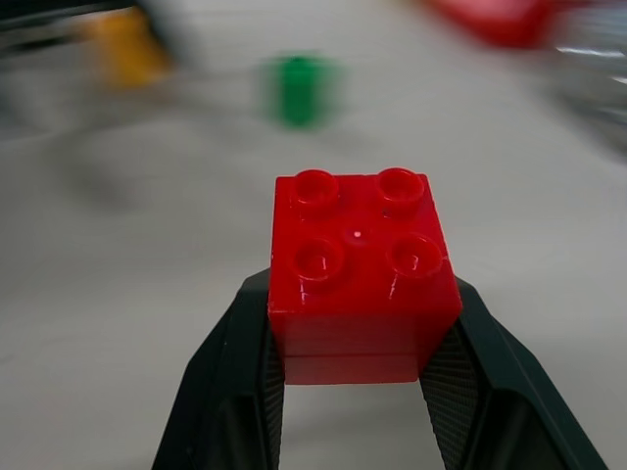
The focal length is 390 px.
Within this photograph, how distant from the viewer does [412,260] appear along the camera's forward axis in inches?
2.65

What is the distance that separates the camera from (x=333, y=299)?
0.212 feet

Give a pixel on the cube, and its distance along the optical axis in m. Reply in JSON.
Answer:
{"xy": [361, 269], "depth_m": 0.067}

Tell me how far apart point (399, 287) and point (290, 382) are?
0.118ft

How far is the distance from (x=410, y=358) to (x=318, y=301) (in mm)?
26

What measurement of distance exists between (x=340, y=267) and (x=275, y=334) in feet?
0.06

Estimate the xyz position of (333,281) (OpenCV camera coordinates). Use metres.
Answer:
(0.004, 0.008, 0.065)

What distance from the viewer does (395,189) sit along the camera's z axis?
77 mm

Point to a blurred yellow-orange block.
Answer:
(122,44)

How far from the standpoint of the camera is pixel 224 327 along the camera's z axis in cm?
6.8

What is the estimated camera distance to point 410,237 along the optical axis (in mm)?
68

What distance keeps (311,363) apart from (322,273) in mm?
24

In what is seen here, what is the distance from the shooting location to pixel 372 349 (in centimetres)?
7.4

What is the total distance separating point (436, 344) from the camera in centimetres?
7.3

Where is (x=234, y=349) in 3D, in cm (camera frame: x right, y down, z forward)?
(-1.2, 1.9, 6.3)

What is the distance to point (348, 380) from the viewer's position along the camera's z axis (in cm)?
8.4
